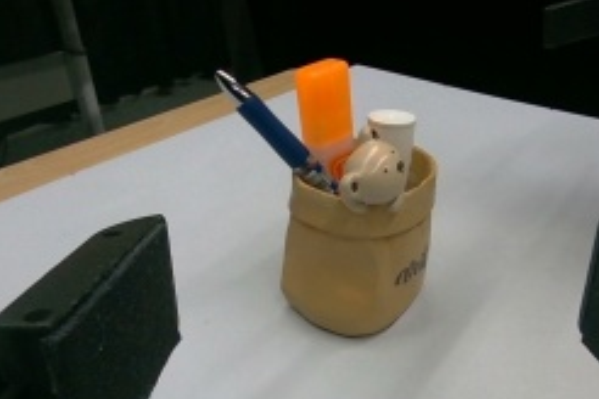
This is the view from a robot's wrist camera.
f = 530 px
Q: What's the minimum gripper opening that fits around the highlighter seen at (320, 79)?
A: My estimate is 25 mm.
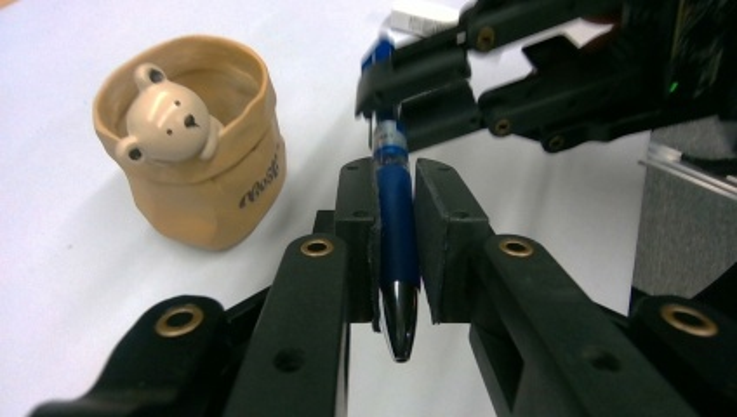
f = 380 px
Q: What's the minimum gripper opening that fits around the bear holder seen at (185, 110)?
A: My estimate is 75 mm.
